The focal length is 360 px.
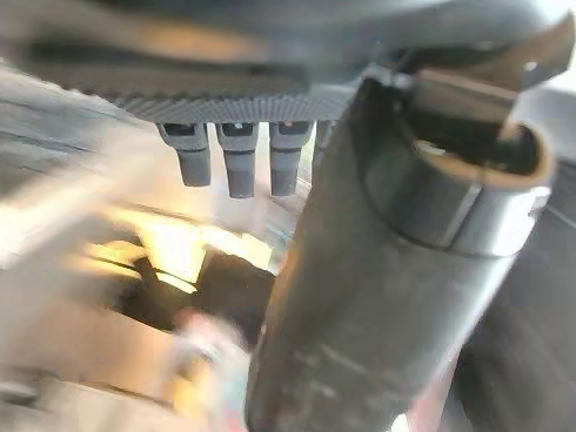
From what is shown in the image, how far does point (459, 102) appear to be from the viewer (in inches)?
1.91

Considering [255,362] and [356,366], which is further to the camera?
[255,362]

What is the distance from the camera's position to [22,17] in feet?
0.170

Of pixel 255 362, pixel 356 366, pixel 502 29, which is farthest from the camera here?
pixel 255 362

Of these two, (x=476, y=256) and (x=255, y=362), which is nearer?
(x=476, y=256)

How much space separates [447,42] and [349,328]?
48 millimetres

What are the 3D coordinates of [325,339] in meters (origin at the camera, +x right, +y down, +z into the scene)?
(0.007, 0.024, 0.070)

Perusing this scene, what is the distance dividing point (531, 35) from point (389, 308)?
4.3 centimetres

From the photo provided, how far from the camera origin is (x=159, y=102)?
0.228 ft

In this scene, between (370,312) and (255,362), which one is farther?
(255,362)

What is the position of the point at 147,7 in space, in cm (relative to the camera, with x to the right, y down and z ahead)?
(-1.9, -2.8, 4.8)

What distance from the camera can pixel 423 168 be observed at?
0.153 ft

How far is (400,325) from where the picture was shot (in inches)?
2.40

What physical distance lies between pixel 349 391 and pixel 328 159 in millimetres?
48

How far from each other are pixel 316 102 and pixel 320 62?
0.64 inches

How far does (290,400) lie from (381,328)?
1.38 inches

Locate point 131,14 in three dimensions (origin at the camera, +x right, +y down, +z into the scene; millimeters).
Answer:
(-22, -28, 50)

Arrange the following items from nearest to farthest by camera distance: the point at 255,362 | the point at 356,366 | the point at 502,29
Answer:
the point at 502,29 → the point at 356,366 → the point at 255,362

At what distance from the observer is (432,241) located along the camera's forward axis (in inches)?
1.97

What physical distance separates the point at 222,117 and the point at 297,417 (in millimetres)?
72

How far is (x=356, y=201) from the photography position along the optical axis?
0.056m

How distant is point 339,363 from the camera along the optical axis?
7.1 centimetres

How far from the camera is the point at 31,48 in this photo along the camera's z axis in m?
0.057
